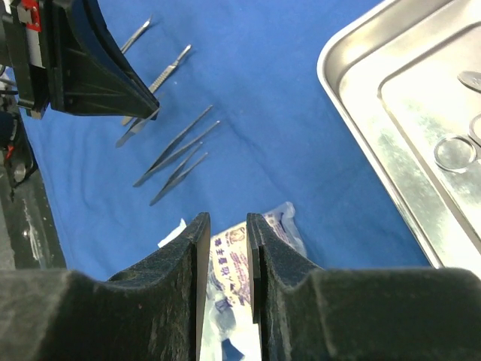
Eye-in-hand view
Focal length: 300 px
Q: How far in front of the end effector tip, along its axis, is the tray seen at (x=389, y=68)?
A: About 14.2 centimeters
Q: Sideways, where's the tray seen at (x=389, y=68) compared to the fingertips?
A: 13.0 centimeters right
